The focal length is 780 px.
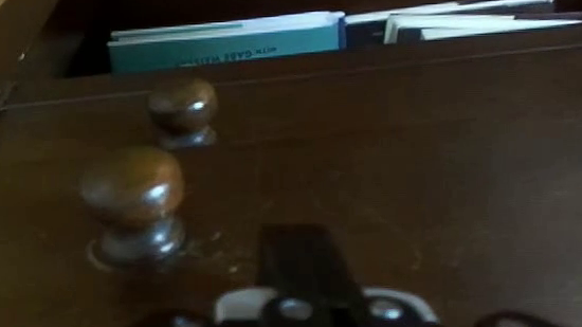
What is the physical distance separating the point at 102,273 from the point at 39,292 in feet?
0.054

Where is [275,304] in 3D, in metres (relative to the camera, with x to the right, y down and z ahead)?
(-0.003, 0.024, 0.131)

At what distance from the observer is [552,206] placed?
211 mm

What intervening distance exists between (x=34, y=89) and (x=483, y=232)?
222mm

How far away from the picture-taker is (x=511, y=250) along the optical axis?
19.6 cm

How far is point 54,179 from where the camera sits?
0.235 meters

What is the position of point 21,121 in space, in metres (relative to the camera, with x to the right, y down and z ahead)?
(-0.113, -0.018, 0.313)

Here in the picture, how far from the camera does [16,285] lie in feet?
0.622

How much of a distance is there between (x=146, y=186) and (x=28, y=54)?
0.222 metres

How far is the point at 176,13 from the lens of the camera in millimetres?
576

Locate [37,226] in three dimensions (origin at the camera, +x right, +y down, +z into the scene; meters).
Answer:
(-0.072, 0.018, 0.212)

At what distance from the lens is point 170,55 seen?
51.4cm

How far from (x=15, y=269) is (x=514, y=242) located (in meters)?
0.125

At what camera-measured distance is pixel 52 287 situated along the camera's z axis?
18.8cm

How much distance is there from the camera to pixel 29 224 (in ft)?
0.700

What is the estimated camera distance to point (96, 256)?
198mm
